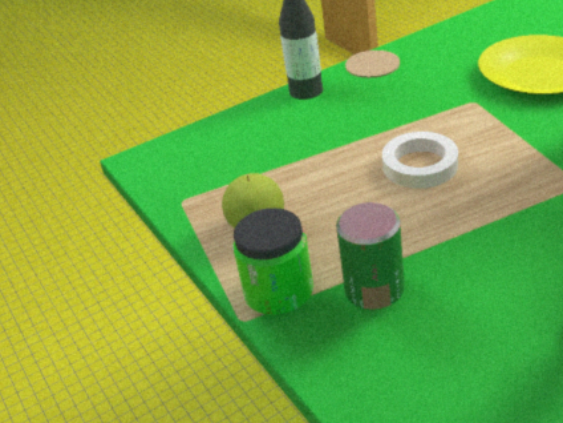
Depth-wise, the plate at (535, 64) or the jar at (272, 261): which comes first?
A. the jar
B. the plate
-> A
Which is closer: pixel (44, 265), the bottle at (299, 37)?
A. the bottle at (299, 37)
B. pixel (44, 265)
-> A
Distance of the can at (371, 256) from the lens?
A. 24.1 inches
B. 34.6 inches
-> B
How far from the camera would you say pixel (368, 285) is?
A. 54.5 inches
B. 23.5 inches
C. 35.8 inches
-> C
